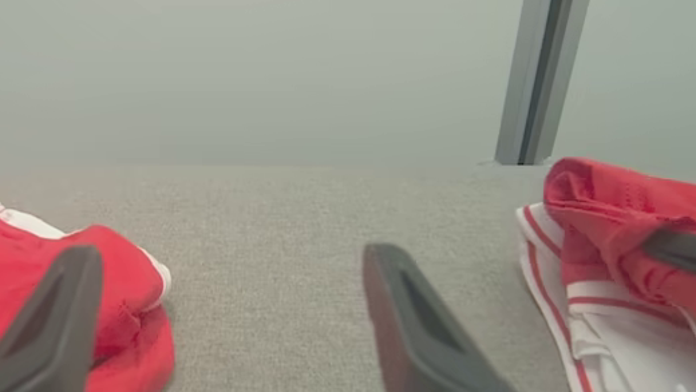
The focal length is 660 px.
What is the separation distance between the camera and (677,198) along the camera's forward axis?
0.963 feet

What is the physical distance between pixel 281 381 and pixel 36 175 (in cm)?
29.1

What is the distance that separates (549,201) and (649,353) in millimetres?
72

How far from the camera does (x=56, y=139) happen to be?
0.805 metres

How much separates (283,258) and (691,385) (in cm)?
19.5

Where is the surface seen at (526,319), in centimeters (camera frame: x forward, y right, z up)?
(33.5, 8.3, -5.9)

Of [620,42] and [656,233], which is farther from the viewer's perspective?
[620,42]

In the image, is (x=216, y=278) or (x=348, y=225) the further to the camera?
(x=348, y=225)

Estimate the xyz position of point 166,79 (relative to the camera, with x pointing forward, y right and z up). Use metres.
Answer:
(0.778, -0.219, 0.139)

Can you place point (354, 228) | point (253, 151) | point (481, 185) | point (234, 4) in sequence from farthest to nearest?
point (253, 151) > point (234, 4) > point (481, 185) > point (354, 228)

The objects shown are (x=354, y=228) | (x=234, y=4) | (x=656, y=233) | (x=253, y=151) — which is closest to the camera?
(x=656, y=233)

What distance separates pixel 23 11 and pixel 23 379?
30.51 inches

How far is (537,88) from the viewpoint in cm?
83.7

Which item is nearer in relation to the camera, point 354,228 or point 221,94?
point 354,228

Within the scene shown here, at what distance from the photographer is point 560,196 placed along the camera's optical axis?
313 millimetres

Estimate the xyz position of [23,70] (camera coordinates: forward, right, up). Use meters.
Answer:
(0.759, -0.396, 0.152)

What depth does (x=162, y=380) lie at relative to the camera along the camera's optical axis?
10.67 inches

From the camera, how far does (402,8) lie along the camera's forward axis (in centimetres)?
76.3

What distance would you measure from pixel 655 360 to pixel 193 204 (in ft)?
0.892

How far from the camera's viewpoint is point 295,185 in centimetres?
46.7

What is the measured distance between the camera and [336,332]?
315 millimetres

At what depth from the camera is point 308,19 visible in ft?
2.490

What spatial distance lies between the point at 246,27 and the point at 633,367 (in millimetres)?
589
